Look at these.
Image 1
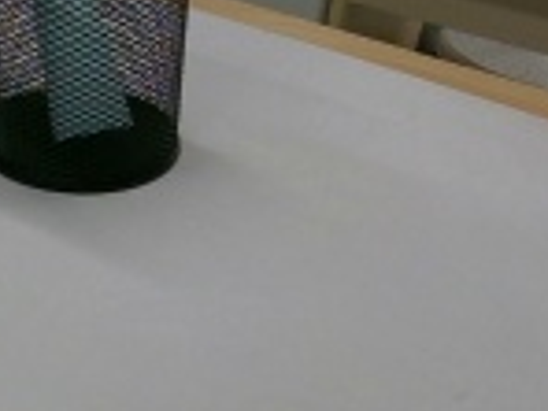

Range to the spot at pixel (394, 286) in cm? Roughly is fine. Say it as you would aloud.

twenty-eight centimetres

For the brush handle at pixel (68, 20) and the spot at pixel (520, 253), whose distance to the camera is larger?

the spot at pixel (520, 253)

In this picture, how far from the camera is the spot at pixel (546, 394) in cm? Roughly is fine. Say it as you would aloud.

twenty-four centimetres

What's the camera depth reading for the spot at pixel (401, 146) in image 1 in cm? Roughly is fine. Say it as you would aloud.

thirty-eight centimetres

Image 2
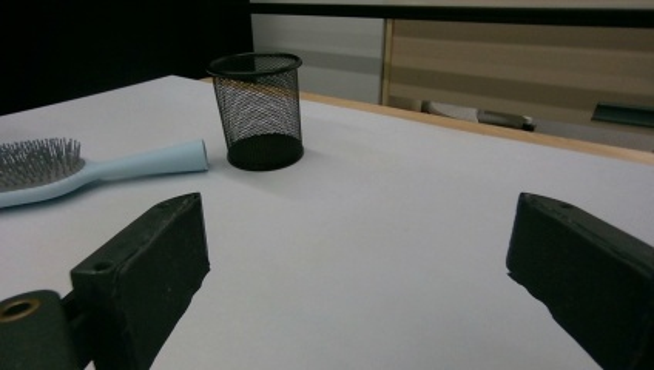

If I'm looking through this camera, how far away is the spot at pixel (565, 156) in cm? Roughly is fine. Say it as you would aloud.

thirty-five centimetres

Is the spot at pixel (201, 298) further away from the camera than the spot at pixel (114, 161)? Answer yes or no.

no

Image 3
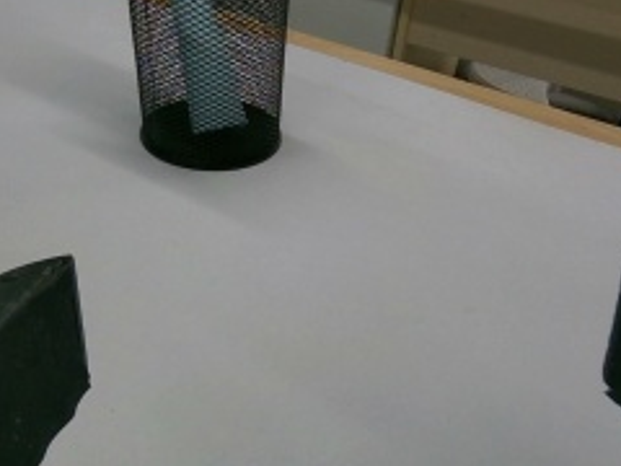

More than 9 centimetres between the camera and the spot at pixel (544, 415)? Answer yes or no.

yes

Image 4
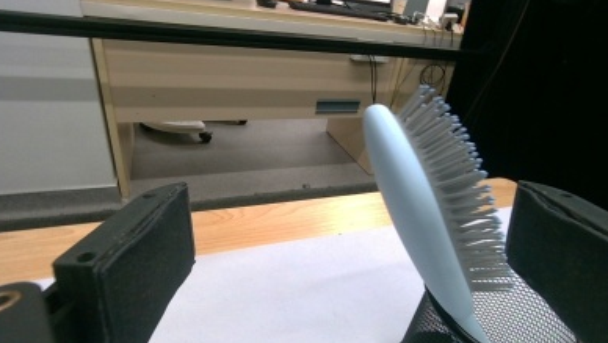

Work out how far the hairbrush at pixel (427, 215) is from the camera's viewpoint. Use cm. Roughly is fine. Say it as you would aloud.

thirteen centimetres

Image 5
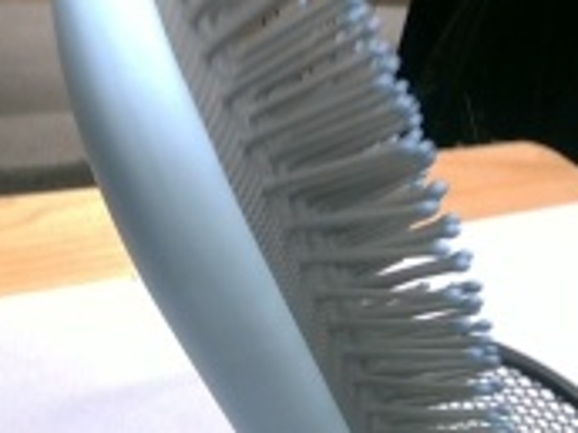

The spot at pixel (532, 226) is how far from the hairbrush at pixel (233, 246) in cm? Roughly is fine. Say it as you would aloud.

forty-one centimetres

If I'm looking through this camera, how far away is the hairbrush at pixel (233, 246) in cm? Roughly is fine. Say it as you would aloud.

eight centimetres

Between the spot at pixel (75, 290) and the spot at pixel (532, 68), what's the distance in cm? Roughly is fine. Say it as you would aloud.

one hundred thirty-three centimetres

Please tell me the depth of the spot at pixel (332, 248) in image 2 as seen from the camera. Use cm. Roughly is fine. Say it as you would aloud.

twenty-four centimetres

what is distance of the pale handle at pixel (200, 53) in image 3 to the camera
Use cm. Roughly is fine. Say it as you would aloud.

twenty-seven centimetres

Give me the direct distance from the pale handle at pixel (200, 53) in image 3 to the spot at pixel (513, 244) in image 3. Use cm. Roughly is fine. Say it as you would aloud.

eighteen centimetres

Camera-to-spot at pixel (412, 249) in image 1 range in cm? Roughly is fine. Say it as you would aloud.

thirty centimetres

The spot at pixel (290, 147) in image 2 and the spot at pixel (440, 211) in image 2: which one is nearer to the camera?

the spot at pixel (440, 211) in image 2

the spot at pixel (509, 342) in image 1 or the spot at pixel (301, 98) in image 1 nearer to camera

the spot at pixel (509, 342) in image 1

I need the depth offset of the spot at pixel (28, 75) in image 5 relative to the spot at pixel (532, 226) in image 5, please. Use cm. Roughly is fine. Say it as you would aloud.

one hundred twenty-four centimetres

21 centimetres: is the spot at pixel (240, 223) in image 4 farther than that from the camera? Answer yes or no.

yes

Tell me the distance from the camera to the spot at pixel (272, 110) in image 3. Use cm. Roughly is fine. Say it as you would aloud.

thirty-one centimetres

